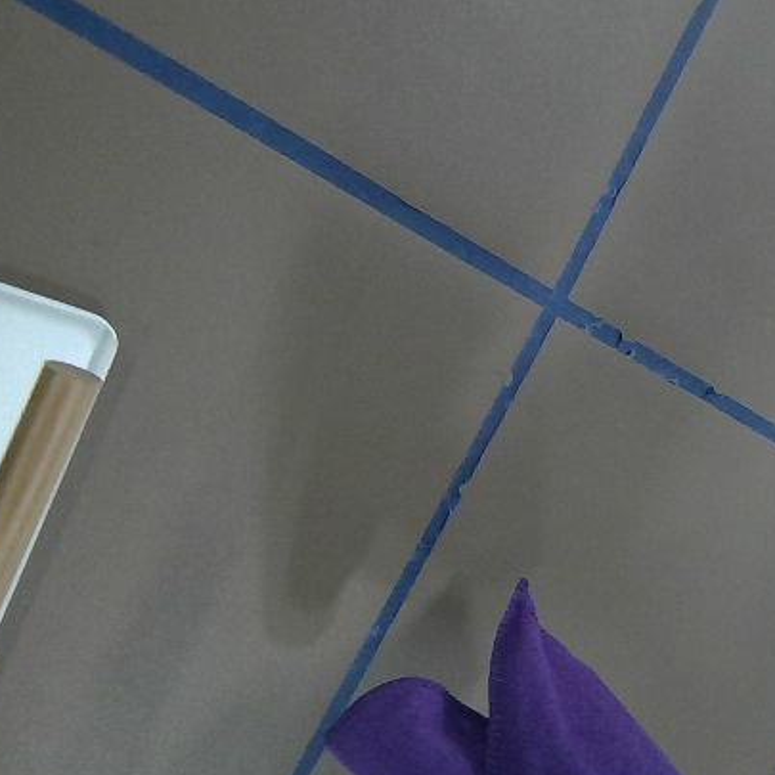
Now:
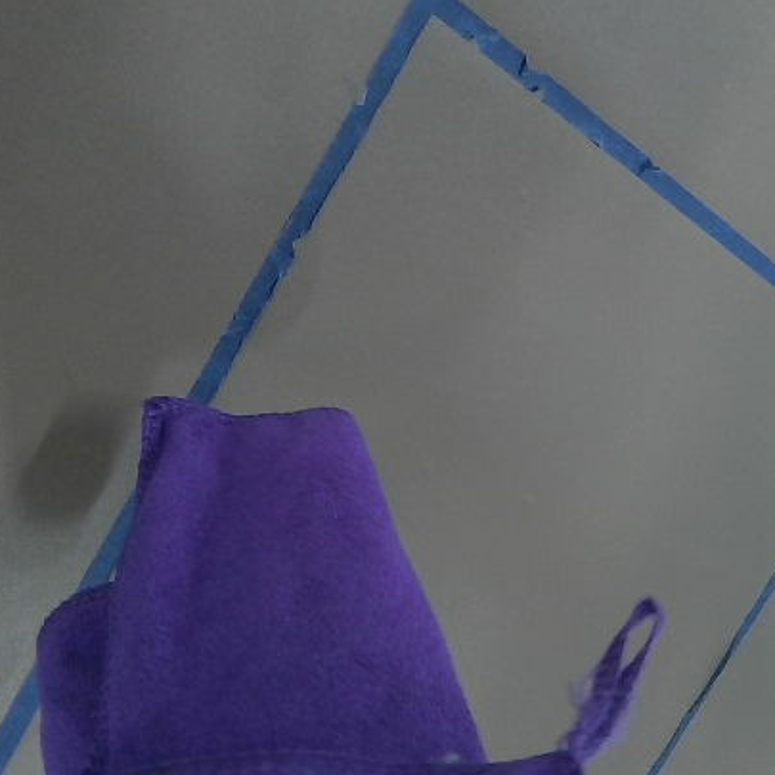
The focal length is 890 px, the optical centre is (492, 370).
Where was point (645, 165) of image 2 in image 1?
[709, 391]
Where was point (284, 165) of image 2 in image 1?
[455, 435]
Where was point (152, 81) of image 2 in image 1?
[372, 395]
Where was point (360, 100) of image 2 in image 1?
[507, 383]
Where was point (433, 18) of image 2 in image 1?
[557, 319]
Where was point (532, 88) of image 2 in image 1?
[627, 352]
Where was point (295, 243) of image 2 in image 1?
[461, 488]
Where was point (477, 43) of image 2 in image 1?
[588, 330]
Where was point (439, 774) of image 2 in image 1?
out of view
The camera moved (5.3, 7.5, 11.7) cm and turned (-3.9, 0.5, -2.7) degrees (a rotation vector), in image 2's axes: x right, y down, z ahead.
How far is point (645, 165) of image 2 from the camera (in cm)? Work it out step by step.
Match in image 1: (709, 391)
Lens distortion: small
With the camera's turn undone = (709, 391) rotated by (3.9, -0.5, 2.7) degrees = (701, 340)
Disparity in y = 340 - 165 = 175 px
Pixels from centre = 340 - 370 = -30 px
Depth = (focal length * move down - pixels from centre * move ahead) / disparity = (890 * 7.5 - (-30) * 11.7) / 175 = (6675 - (-351)) / 175 = 7026 / 175 = 40.1 cm
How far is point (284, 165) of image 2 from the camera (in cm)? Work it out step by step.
Match in image 1: (455, 435)
Lens distortion: small
With the camera's turn undone = (455, 435) rotated by (3.9, -0.5, 2.7) degrees = (446, 372)
Disparity in y = 372 - 165 = 207 px
Pixels from centre = 372 - 370 = 2 px
Depth = (focal length * move down - pixels from centre * move ahead) / disparity = (890 * 7.5 - 2 * 11.7) / 207 = (6675 - 23.4) / 207 = 6651.6 / 207 = 32.1 cm
